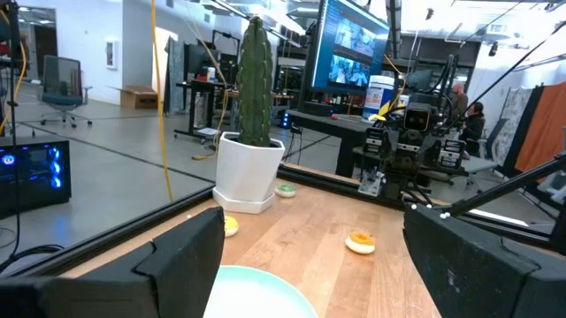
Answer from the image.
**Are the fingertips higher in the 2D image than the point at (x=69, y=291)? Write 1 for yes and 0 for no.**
1

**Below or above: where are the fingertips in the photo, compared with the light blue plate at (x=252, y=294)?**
above

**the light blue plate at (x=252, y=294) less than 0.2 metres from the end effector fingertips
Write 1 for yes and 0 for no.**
0

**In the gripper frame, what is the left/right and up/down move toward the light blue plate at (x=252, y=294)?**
left: 0.051 metres, down: 0.214 metres

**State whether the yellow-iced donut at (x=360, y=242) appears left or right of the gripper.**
right

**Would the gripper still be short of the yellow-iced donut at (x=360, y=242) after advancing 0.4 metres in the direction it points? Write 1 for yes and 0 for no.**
0

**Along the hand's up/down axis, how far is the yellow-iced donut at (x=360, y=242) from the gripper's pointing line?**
down: 0.245 metres

